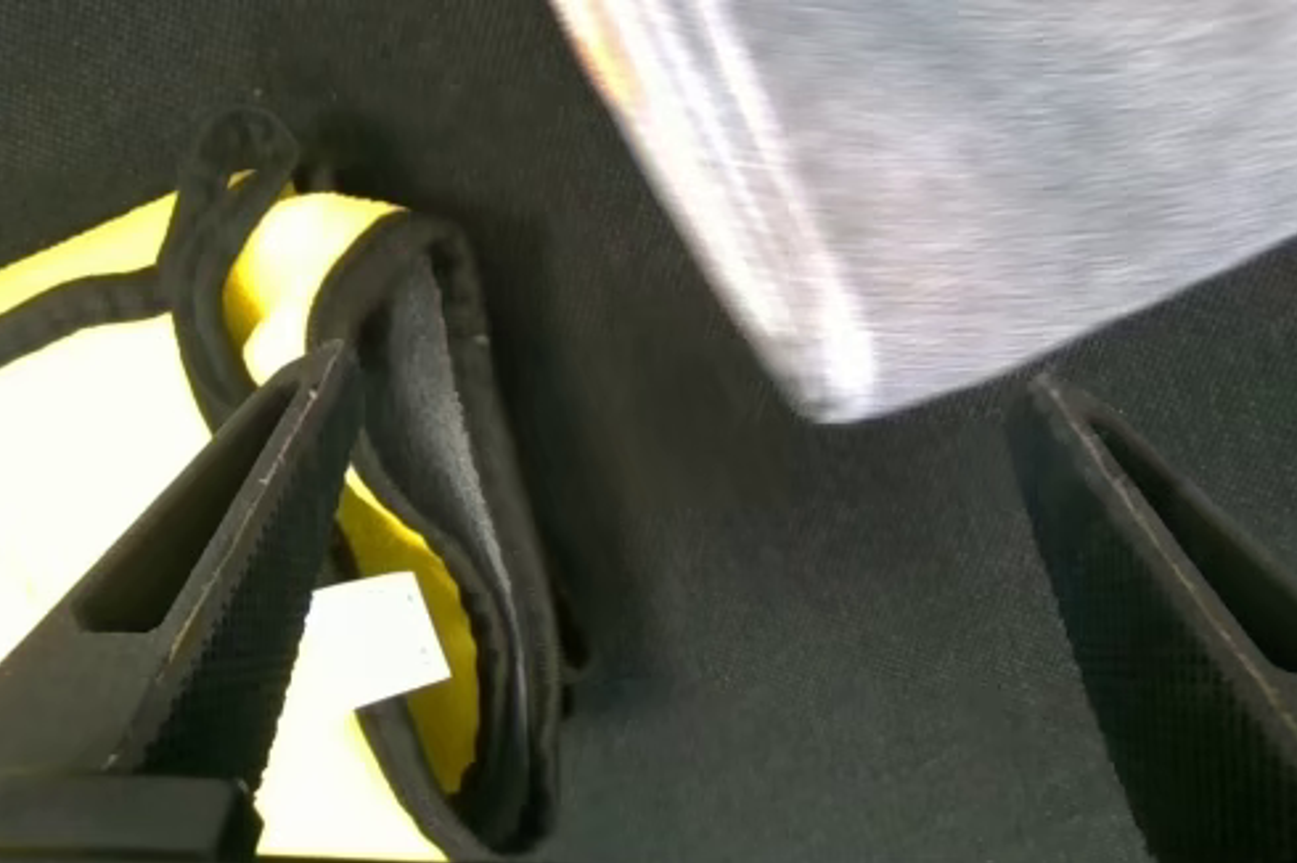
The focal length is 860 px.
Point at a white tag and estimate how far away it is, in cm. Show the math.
Location: (369, 660)
Endpoints: (343, 582), (382, 698)
Apparent size = √((382 - 343)² + (698 - 582)²) = 122 px
True size ≈ 2.4 cm
Depth = focal length · true size / apparent size = 860 · 2.4 / 122 = 16.9 cm
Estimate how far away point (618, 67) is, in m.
0.193
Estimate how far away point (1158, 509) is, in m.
0.096
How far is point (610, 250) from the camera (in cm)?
20.5
